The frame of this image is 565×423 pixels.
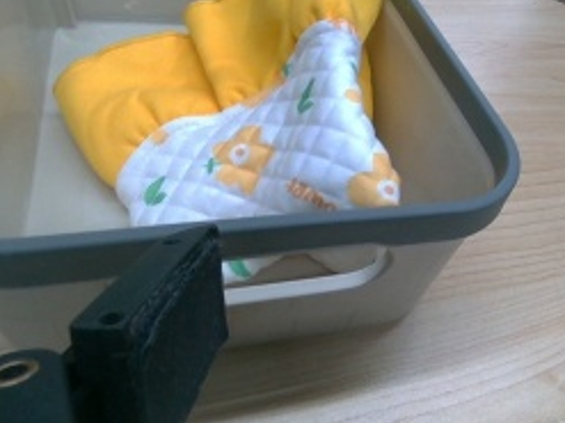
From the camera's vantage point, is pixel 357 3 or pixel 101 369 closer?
pixel 101 369

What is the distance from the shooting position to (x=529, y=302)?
0.235m

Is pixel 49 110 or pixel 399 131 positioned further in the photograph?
pixel 49 110

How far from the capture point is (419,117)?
23.1 cm

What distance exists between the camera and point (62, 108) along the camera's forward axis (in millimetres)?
257

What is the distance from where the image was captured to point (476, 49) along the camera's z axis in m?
0.399

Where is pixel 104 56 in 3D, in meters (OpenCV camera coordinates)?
(-0.088, -0.078, 0.266)

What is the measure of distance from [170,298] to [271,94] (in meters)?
0.161

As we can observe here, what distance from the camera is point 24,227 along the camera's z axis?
235 millimetres

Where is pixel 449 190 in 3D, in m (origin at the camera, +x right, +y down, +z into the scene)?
(0.073, -0.009, 0.208)

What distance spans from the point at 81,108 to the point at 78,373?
7.92 inches

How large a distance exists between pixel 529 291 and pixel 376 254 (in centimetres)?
11.8

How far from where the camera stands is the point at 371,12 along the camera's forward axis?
0.802 feet

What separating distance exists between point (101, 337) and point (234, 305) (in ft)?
0.321

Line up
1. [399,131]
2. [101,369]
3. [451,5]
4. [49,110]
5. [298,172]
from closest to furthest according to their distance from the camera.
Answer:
[101,369] → [298,172] → [399,131] → [49,110] → [451,5]

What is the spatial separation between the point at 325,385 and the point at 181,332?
13.4 cm

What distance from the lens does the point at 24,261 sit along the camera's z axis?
12.6cm

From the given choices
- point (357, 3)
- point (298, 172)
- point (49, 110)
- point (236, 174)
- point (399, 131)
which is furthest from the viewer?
point (49, 110)

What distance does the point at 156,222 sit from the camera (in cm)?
21.4

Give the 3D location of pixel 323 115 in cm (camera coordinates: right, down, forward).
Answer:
(1.6, -3.5, 18.4)

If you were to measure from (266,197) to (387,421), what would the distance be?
0.332 feet

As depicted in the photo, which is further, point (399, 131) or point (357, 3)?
point (399, 131)

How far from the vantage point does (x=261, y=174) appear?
20.7 cm
